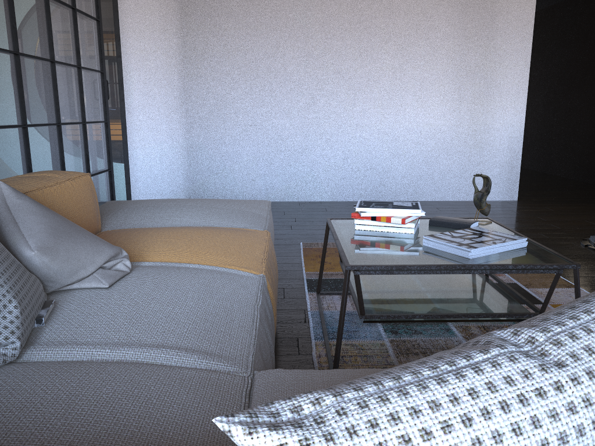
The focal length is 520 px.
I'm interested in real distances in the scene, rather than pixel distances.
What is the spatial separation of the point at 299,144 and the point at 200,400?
14.3ft

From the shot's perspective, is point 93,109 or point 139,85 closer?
point 93,109

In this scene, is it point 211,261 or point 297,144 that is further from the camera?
point 297,144

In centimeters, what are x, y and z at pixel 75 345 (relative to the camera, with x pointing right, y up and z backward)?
(-46, -25, -108)

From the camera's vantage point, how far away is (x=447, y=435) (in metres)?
0.34

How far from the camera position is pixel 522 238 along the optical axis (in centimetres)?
187

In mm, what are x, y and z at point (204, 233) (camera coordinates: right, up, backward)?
(-373, -30, -2072)

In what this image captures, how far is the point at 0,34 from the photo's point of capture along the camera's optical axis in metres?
2.56

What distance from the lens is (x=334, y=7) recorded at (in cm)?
487

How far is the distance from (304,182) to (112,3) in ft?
8.14

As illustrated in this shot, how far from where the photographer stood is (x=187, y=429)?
2.75 ft

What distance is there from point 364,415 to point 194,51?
16.5 ft

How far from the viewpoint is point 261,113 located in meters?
5.06

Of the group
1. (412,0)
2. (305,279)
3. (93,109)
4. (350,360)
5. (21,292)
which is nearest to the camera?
(21,292)

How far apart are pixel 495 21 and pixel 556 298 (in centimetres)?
342

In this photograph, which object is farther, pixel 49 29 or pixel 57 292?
pixel 49 29

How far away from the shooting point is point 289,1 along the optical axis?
485 centimetres

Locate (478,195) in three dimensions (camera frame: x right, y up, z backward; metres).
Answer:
(0.79, 0.13, -2.26)

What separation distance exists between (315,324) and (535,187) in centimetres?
504

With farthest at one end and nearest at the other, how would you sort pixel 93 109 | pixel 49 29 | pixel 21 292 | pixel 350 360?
pixel 93 109 → pixel 49 29 → pixel 350 360 → pixel 21 292

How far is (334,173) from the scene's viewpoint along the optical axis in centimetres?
521

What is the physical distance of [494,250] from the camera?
1.79 metres

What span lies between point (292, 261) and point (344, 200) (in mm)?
2238
